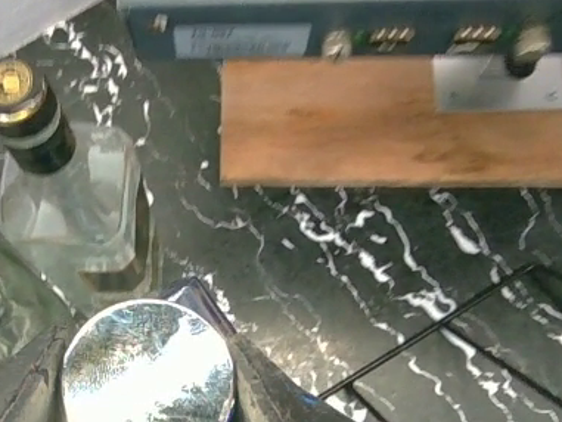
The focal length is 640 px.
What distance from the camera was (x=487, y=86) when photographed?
1.822ft

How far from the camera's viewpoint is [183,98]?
0.553 meters

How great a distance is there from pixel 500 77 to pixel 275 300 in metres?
0.254

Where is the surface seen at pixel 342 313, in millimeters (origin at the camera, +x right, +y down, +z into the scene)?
(45, 78, 493)

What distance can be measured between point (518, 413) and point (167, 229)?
0.948 ft

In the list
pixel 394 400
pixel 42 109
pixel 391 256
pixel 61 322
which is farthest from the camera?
pixel 391 256

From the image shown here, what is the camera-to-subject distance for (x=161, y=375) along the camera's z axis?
11.9 cm

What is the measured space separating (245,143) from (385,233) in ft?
0.429

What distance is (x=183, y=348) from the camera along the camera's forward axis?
0.403 feet

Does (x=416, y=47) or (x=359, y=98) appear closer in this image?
(x=416, y=47)

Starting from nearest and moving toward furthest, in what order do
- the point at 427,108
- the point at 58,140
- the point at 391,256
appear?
1. the point at 58,140
2. the point at 391,256
3. the point at 427,108

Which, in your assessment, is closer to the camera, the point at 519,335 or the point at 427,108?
the point at 519,335

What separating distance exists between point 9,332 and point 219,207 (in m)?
0.210

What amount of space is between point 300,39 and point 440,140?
313 mm

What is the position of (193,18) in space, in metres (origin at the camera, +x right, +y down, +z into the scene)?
(-0.031, -0.068, 0.231)

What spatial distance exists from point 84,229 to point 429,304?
0.293 meters

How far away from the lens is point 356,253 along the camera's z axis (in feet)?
1.679

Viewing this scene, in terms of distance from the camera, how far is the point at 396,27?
24.3 centimetres

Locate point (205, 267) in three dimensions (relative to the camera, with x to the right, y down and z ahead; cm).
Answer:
(-5.9, 4.4, 49.8)

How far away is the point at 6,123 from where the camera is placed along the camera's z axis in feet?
0.746

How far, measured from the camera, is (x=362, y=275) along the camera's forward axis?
0.506 m

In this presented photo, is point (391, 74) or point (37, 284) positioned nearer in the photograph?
point (37, 284)

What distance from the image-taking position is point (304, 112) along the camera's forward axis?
540mm
